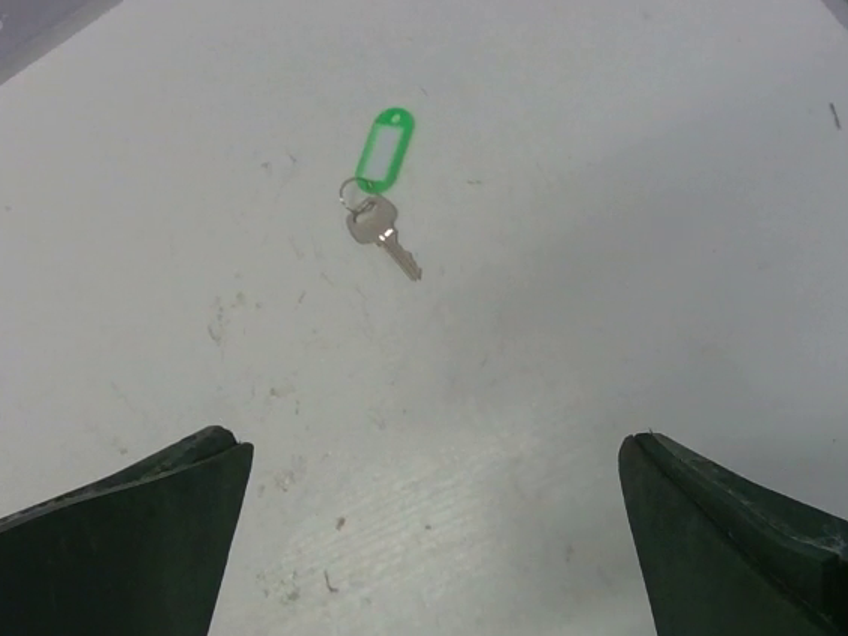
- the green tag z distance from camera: 0.347 meters
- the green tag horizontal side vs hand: left
